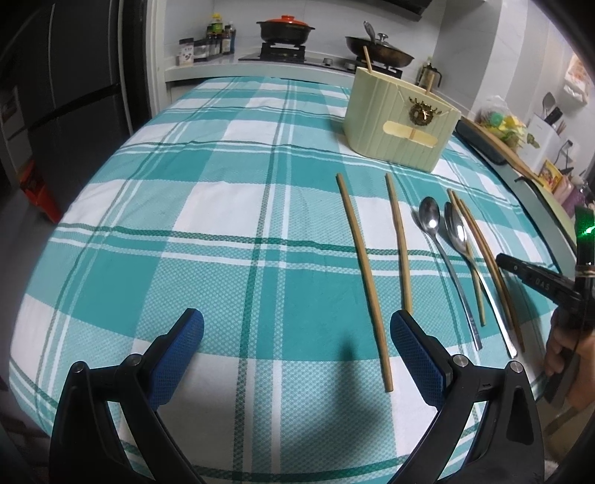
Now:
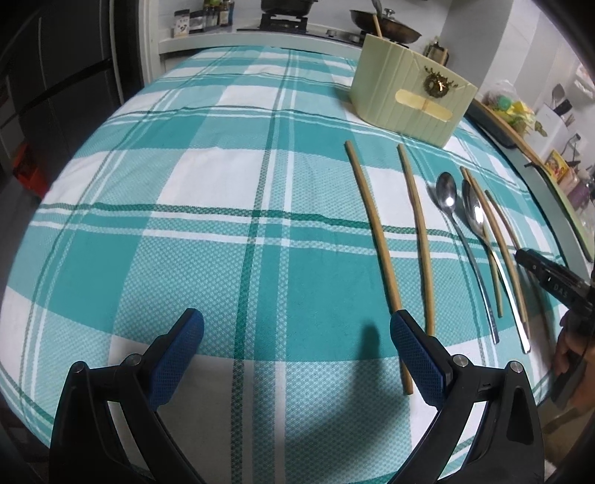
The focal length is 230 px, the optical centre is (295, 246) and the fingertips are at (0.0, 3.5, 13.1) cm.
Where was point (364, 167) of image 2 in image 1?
[353, 197]
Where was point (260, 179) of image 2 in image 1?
[261, 211]
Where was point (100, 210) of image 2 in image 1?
[121, 233]
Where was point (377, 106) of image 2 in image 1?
[366, 138]
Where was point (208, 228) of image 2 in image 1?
[217, 252]
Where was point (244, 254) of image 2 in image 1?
[248, 274]
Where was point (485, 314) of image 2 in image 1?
[466, 323]
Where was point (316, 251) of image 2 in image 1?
[308, 272]
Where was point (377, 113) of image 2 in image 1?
[367, 144]
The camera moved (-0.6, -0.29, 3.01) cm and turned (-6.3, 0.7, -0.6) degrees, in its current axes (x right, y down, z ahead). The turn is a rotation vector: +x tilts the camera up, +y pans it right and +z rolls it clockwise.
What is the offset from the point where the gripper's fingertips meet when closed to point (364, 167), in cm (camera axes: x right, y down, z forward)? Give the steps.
Match in image 1: (353, 197)
Lens distortion: too large to triangulate
Depth by eye ≈ 20.9 cm
Right of the camera ≈ 6.8 cm
Down from the camera ≈ -7.8 cm
Offset = (right, down, depth) - fingertips = (6.8, -7.8, 20.9) - (0.0, 3.5, 13.1) = (6.8, -11.3, 7.8) cm
If I closed now, would that point be between the fingertips? no
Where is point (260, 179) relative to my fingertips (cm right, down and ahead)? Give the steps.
Match in image 1: (261, 211)
Lens distortion: small
Corrected for the turn = (261, 211) rotated by (6.3, -0.7, 0.6) degrees = (258, 184)
Shift in y = 184 - 179 = 5 px, too small to triangulate
Depth by eye ≈ 17.6 cm
Right of the camera ≈ -2.8 cm
Down from the camera ≈ -5.3 cm
Offset = (right, down, depth) - fingertips = (-2.8, -5.3, 17.6) - (0.0, 3.5, 13.1) = (-2.8, -8.8, 4.5) cm
If I closed now, would that point be between the fingertips? no
